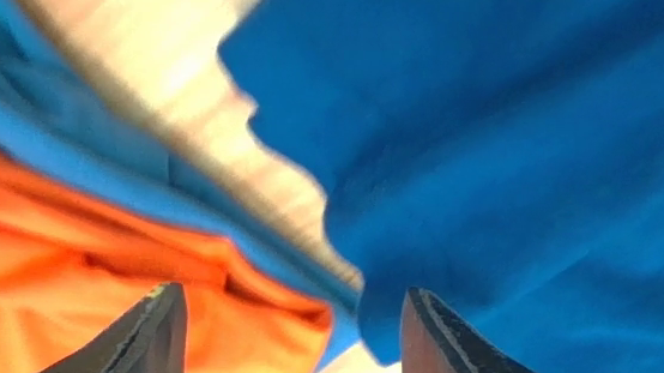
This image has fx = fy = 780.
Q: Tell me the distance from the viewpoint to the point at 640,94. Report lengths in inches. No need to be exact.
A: 8 in
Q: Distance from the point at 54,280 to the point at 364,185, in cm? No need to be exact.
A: 10 cm
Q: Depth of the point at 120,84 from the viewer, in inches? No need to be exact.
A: 10 in
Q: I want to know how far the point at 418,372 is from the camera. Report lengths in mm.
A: 126 mm
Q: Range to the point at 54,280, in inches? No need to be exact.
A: 9 in
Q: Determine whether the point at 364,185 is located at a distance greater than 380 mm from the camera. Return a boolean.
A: false
